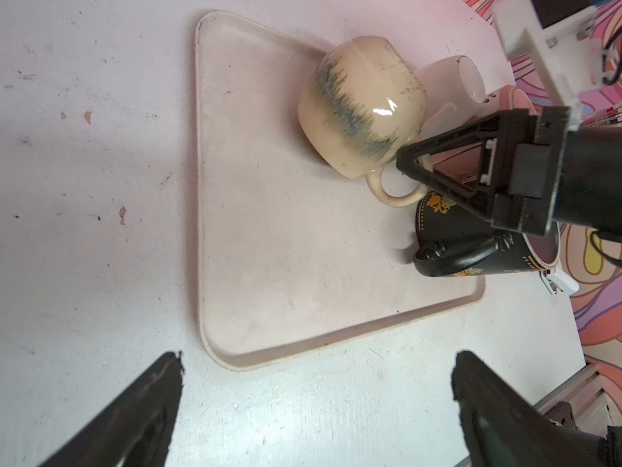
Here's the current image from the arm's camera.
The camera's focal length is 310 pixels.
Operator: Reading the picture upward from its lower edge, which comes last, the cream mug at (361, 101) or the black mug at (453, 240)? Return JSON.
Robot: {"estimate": "the cream mug"}
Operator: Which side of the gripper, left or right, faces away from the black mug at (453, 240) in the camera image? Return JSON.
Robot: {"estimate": "left"}
